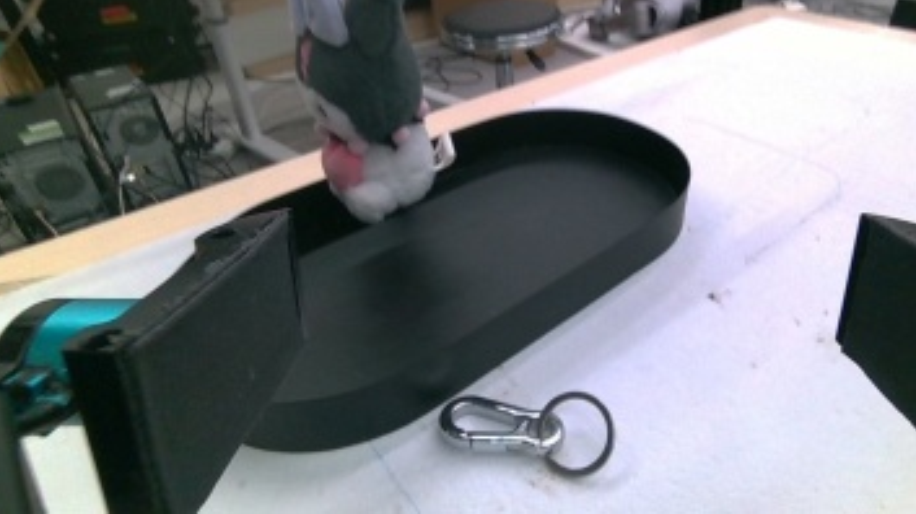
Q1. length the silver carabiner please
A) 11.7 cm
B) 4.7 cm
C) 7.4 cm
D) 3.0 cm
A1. B

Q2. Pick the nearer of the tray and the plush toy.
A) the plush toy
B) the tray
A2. A

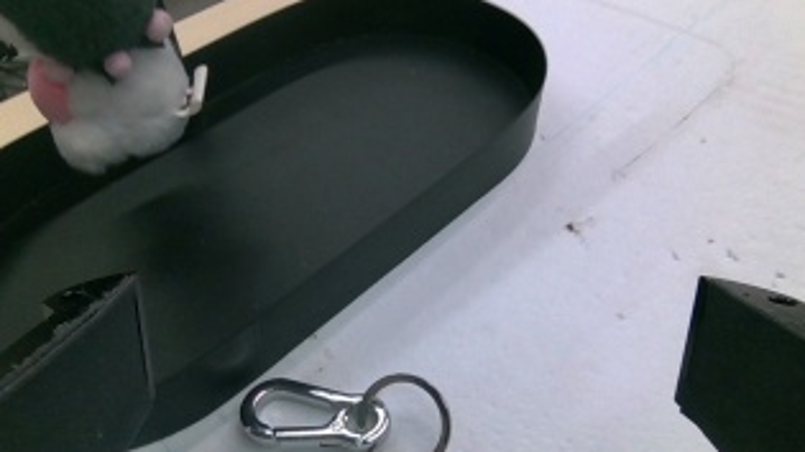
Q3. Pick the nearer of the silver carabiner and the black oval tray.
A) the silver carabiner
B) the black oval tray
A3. A

